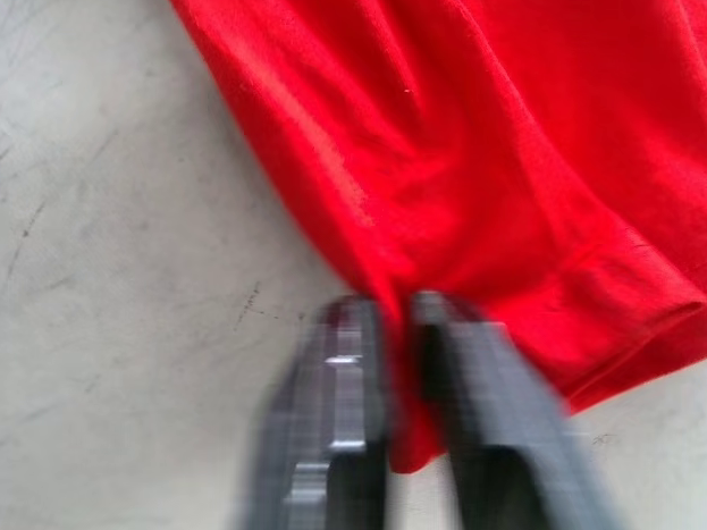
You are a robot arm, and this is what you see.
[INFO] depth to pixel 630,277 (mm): 95
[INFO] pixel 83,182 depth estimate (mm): 85
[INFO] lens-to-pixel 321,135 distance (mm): 86
